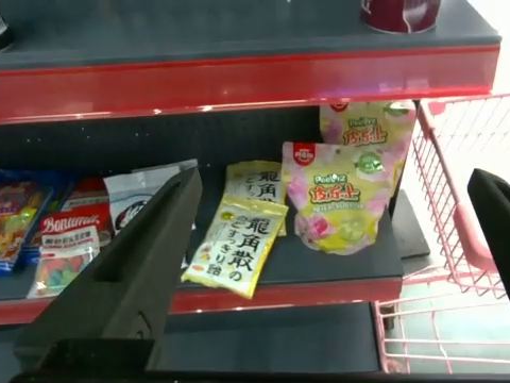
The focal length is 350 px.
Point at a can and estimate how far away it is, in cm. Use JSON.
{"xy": [404, 19], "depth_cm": 29.4}
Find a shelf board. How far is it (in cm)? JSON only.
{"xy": [124, 57], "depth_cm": 27.4}
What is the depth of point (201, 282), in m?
0.596
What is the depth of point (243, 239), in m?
0.640
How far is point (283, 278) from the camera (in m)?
0.641
